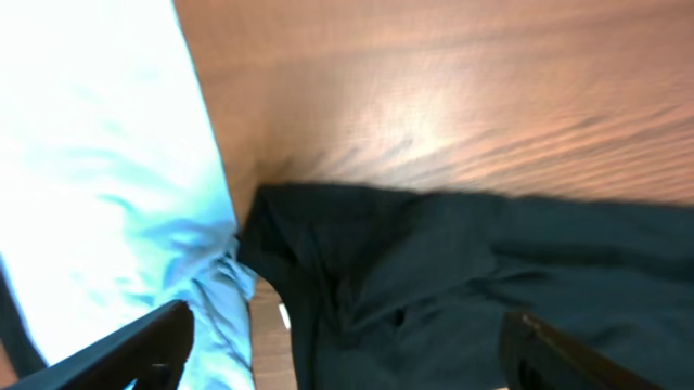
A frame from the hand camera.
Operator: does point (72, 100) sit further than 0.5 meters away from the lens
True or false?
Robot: False
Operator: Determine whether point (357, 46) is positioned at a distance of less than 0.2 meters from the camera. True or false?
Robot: False
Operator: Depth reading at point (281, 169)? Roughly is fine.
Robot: Roughly 0.34 meters
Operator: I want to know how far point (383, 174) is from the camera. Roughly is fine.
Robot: Roughly 0.34 meters
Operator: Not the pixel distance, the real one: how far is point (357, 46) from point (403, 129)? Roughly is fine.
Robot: Roughly 0.09 meters
